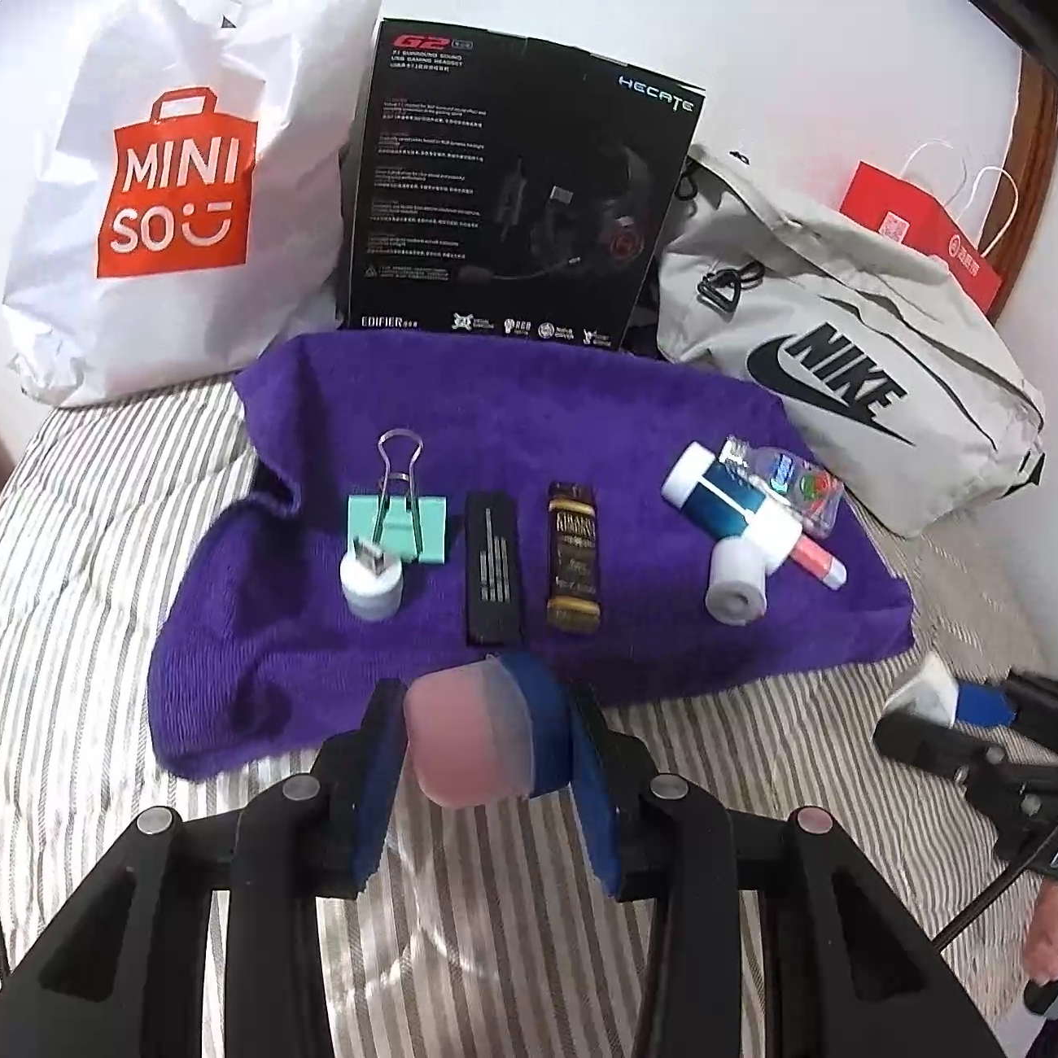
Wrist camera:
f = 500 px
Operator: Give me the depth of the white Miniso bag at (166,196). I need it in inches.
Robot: The depth is 6.1 in.
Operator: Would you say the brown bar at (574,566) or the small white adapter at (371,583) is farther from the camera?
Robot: The brown bar, it's more distant.
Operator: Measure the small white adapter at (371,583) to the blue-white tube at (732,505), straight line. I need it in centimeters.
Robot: Just about 17.7 cm.
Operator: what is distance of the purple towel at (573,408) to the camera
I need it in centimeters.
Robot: About 29.8 cm from the camera.
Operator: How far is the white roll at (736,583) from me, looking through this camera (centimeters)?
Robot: That's 20.3 cm.
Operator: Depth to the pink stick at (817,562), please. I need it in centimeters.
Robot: Close to 24.6 cm.
